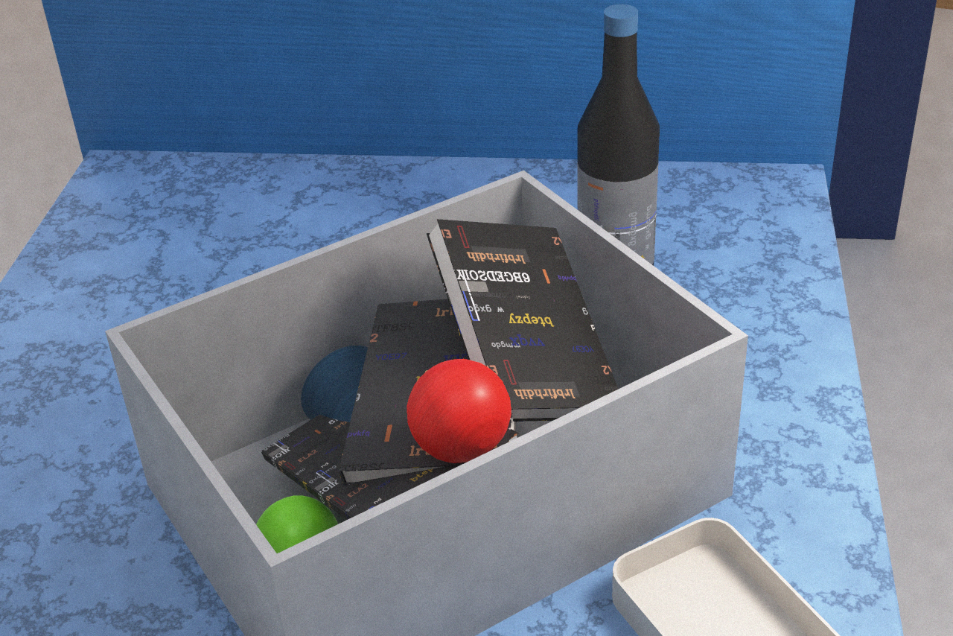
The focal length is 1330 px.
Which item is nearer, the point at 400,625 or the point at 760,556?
the point at 400,625

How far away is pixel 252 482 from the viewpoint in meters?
1.141

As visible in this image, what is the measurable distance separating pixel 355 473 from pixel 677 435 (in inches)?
9.78

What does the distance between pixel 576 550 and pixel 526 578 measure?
0.153 ft

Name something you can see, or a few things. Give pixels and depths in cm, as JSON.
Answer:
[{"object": "bottle", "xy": [620, 143], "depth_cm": 119.9}]

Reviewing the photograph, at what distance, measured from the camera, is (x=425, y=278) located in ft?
3.926

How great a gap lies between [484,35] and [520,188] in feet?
1.064

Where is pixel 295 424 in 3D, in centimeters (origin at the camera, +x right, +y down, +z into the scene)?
(-16.4, 9.6, 119.8)

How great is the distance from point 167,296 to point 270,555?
1.902 feet

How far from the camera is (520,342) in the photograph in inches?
41.34

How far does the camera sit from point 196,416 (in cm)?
113.0

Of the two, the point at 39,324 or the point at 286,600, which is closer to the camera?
the point at 286,600

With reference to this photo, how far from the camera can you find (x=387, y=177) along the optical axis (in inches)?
60.40

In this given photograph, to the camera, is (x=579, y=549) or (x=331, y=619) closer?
(x=331, y=619)

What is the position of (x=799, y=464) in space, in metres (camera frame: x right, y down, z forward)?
(0.275, 0.125, 1.132)

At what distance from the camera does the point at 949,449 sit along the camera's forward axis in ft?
7.584

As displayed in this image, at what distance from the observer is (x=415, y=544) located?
35.79 inches

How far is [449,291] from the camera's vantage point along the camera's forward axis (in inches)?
42.05
